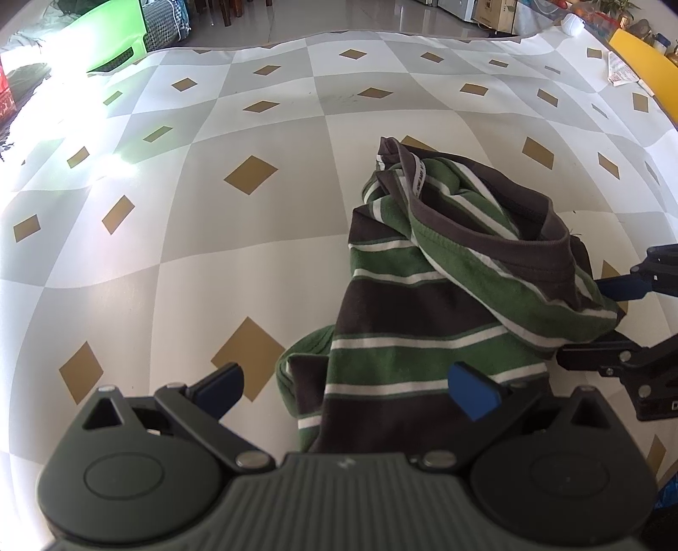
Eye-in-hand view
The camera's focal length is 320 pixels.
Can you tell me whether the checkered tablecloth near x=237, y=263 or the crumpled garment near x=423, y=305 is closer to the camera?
the crumpled garment

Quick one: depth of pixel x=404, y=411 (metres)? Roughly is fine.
about 0.17 m

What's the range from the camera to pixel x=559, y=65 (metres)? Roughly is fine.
about 0.52 m

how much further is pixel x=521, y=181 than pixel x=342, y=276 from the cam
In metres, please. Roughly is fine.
about 0.05 m

